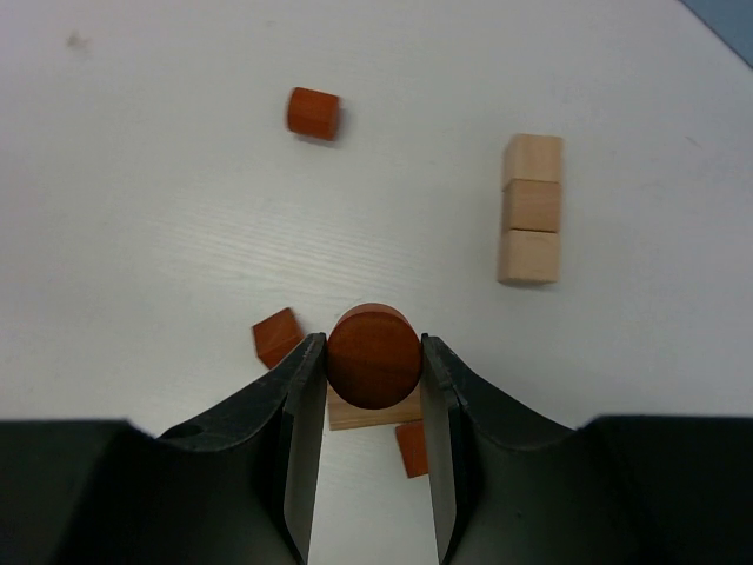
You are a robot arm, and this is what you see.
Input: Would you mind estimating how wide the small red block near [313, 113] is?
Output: The width of the small red block near [313, 113] is 3.4cm.
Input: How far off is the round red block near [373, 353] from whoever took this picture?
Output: The scene depth at the round red block near [373, 353] is 13.3cm.
